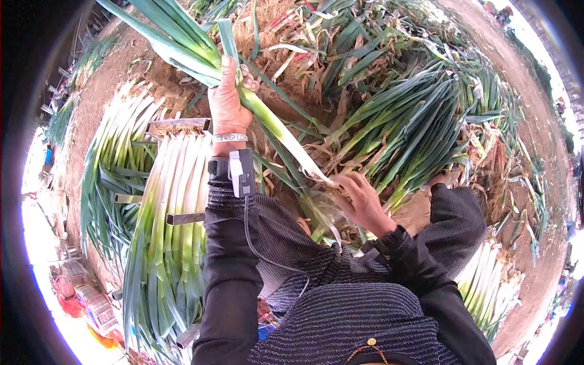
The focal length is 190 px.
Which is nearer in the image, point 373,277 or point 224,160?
point 224,160

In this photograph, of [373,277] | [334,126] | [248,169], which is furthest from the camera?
[334,126]

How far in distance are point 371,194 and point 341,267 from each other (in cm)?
18.5

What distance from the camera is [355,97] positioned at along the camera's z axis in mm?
748

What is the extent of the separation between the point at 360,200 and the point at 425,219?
62.4 cm

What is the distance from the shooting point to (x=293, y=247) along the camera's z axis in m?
0.379

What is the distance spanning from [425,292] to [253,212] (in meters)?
0.374

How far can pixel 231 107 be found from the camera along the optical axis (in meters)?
0.254

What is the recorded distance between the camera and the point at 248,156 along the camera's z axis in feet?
0.828

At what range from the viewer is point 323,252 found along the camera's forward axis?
1.353ft

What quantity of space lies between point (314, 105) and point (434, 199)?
0.657 metres

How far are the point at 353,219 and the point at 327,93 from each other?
65.5cm

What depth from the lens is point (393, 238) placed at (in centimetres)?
34.4

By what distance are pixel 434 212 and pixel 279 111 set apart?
779 millimetres

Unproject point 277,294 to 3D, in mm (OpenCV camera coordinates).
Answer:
(-70, 235, 361)

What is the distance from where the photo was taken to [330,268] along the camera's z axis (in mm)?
400

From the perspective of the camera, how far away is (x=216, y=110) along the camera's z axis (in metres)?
0.255

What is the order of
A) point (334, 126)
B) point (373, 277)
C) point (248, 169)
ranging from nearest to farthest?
point (248, 169)
point (373, 277)
point (334, 126)

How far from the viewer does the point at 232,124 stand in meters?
0.266

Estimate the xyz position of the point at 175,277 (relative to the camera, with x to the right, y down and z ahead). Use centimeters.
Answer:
(-41.2, 27.3, 41.7)

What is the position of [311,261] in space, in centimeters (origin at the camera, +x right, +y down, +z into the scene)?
(0.5, 16.2, 39.3)

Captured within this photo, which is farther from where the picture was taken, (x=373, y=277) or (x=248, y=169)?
(x=373, y=277)
